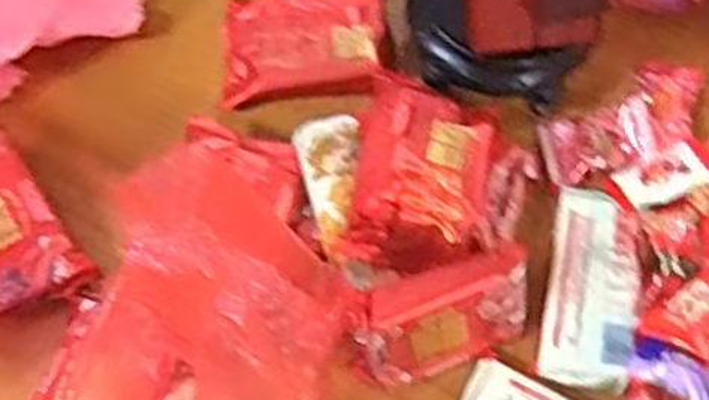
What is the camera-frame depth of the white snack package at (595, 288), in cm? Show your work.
Edge pixels: (606, 194), (581, 391)
True size across the line of sight ≈ 13.3 cm
Size in the image = √((606 - 581)² + (391 - 194)²) = 199 px
Focal length ≈ 1000 px
Distance from the camera = focal length · true size / size in the image = 1000 · 13.3 / 199 = 66.8 cm
